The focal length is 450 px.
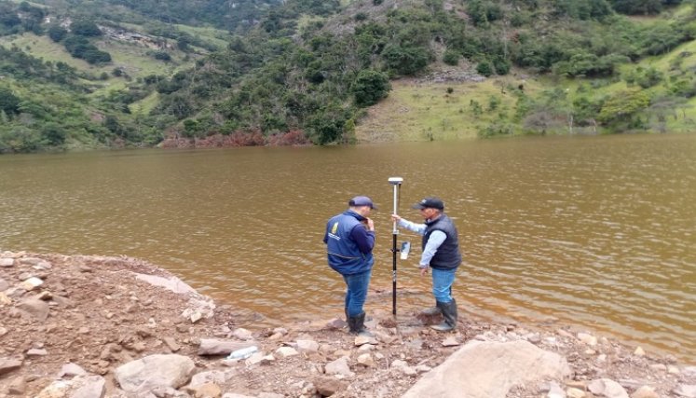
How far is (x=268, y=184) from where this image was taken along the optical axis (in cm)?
3434

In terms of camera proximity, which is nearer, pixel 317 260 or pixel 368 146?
pixel 317 260

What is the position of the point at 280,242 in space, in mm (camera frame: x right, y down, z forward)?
(-2684, 1752, 17812)

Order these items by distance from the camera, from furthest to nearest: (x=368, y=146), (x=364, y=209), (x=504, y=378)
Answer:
(x=368, y=146) → (x=364, y=209) → (x=504, y=378)

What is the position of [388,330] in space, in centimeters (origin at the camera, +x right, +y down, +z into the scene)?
(81, 259, 877)

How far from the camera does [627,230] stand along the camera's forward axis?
16.7m

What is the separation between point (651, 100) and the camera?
76.4 m

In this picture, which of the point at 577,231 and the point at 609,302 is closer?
the point at 609,302

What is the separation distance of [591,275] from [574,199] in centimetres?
1130

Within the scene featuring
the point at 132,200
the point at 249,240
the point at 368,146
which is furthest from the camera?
the point at 368,146

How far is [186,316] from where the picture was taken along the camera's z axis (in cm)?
935

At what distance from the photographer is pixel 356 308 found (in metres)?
8.41

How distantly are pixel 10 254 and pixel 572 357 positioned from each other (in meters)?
11.8

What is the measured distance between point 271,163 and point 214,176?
10.7m

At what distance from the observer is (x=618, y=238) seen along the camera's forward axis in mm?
15867

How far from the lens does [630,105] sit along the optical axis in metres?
74.8

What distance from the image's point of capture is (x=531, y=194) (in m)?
24.7

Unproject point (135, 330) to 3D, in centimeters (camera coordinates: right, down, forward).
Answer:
(-386, 239, 809)

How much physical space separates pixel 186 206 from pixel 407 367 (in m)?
22.6

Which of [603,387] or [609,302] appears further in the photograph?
[609,302]

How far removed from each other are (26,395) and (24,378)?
47 centimetres

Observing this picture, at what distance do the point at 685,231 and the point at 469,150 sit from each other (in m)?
38.3

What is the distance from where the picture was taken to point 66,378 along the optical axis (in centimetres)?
636
